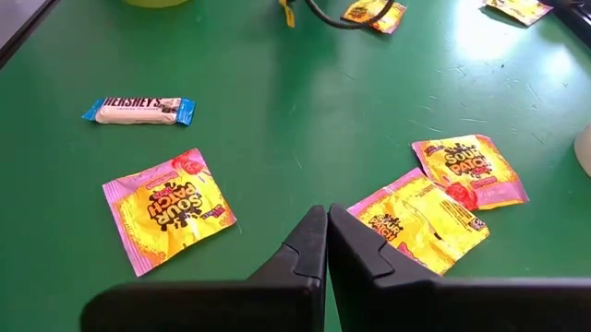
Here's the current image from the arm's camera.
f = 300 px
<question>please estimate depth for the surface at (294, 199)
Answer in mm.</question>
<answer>244 mm</answer>
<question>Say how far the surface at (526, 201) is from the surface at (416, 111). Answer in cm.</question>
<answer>12.9 cm</answer>
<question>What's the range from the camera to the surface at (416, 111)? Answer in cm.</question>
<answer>31.5 cm</answer>
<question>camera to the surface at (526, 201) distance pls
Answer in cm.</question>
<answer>25.8 cm</answer>
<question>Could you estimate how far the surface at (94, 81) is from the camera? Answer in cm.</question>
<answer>31.0 cm</answer>
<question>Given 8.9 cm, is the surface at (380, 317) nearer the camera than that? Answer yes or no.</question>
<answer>Yes</answer>
